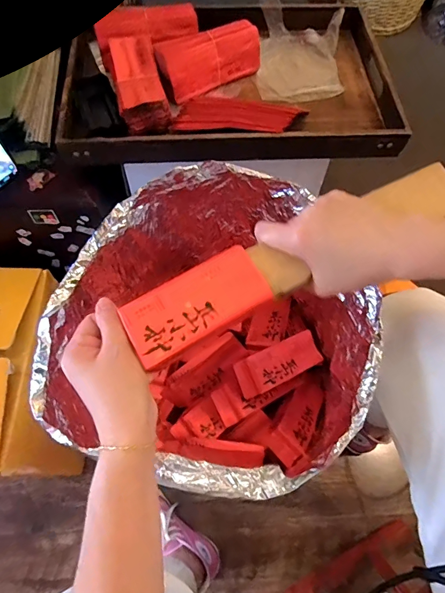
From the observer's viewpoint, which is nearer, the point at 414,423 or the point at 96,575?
the point at 96,575

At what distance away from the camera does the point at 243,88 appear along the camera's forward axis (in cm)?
58.5

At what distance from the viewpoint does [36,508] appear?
0.705 m

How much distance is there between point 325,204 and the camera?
1.011 feet

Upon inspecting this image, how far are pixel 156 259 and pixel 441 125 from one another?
143.0 centimetres

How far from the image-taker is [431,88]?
145.4 cm

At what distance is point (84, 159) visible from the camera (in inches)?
19.50

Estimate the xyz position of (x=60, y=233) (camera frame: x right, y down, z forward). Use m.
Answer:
(-0.250, -0.097, 0.586)

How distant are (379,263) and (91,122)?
0.436 metres

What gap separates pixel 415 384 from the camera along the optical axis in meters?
0.412

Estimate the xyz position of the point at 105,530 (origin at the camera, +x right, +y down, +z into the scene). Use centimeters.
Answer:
(-7.9, 15.8, 25.8)

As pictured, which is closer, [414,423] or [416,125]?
[414,423]

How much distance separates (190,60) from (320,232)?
37.6 centimetres

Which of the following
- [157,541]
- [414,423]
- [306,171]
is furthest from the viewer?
[306,171]

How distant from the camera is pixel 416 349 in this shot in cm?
40.7

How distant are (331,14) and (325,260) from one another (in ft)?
1.818

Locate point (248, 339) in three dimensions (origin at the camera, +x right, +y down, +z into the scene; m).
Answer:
(0.042, 0.070, 0.617)

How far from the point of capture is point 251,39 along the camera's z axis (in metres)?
0.559

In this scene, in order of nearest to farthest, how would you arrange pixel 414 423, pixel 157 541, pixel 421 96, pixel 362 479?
pixel 157 541
pixel 414 423
pixel 362 479
pixel 421 96

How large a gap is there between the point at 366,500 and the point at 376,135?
2.247 ft

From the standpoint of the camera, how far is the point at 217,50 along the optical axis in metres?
0.548

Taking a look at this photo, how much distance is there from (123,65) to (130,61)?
0.011 meters
